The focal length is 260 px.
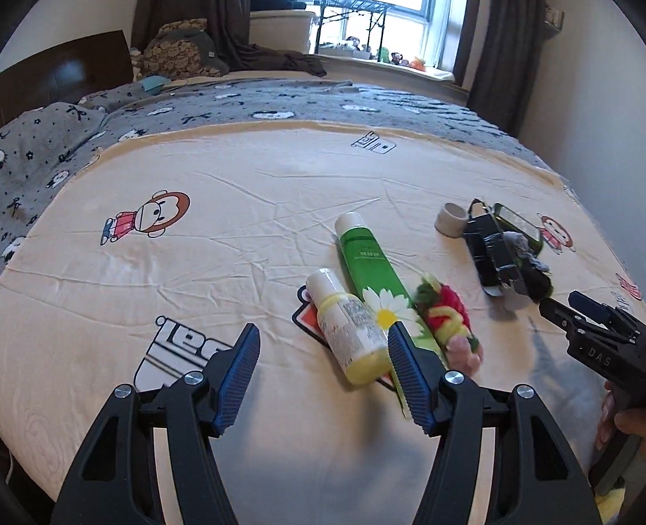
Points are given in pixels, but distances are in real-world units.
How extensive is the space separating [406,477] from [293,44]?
176.6cm

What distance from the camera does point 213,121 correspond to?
17.74 inches

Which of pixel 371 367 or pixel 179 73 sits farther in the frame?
pixel 179 73

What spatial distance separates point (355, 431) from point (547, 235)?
0.398 meters

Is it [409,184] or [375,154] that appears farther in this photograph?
[375,154]

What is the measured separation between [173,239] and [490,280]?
1.008 feet

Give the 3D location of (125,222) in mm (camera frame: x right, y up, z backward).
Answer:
(-232, 47, -236)

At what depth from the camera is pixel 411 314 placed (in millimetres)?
172

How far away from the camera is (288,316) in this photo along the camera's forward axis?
6.90 inches

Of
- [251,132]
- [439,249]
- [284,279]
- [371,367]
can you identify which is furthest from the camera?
[251,132]

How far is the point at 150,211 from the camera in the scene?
0.251 m

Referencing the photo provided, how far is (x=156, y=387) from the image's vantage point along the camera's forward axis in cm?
12.6

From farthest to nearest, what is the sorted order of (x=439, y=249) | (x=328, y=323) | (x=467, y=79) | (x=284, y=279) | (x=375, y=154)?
(x=467, y=79)
(x=375, y=154)
(x=439, y=249)
(x=284, y=279)
(x=328, y=323)

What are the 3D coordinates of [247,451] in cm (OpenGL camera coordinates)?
(-4.2, -10.4, -11.0)

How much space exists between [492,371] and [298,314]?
0.505 ft

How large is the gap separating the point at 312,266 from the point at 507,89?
1.770 meters

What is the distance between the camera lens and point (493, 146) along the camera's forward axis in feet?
1.718

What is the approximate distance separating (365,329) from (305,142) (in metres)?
0.341

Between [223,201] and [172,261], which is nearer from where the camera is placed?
[172,261]

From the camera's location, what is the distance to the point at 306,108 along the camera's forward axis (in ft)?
1.741

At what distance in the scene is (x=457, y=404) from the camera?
60 mm

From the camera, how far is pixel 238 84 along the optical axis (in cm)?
80.3

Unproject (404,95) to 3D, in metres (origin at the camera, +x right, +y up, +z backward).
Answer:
(0.360, 0.738, -0.927)
